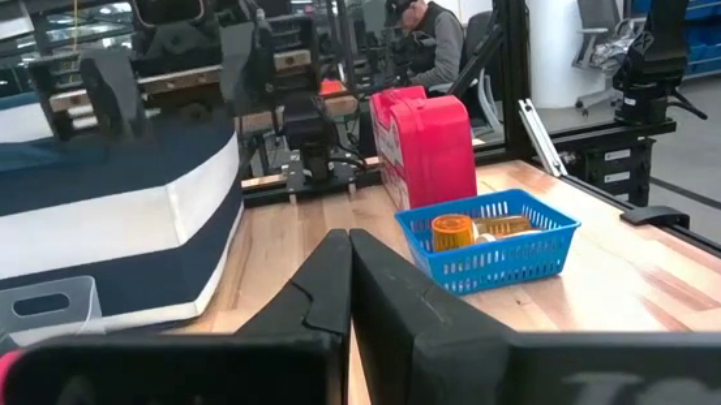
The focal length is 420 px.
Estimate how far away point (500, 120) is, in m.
0.760
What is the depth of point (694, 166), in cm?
248.5
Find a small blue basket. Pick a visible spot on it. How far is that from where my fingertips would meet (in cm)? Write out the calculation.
Where the fingertips would meet: at (352, 248), depth ≈ 11.0 cm
Small blue basket: at (497, 263), depth ≈ 39.8 cm
Forward = object depth - fingertip depth = 39.8 - 11.0 = 28.8 cm
Right of the fingertips ≈ 16.4 cm
Down from the fingertips ≈ 6.5 cm
Distance = sqrt(forward^2 + right^2 + down^2) = sqrt(28.8^2 + 16.4^2 + 6.5^2) = 33.8 cm
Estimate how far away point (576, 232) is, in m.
0.490
